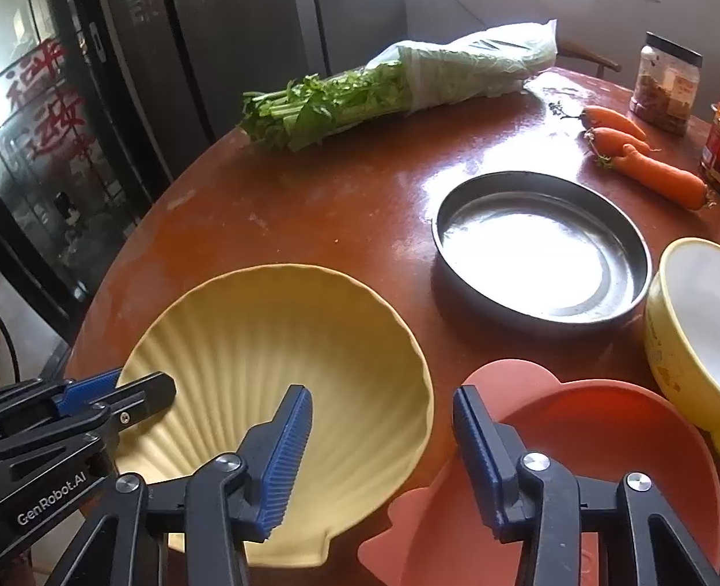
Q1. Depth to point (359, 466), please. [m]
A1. 0.130 m

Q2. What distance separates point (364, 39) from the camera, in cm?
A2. 88.3 cm

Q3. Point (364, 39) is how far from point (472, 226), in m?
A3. 0.982 m

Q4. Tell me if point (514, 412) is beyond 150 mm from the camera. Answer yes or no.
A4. no

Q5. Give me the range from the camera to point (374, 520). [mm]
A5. 125 mm

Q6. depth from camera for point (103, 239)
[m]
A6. 1.098 m

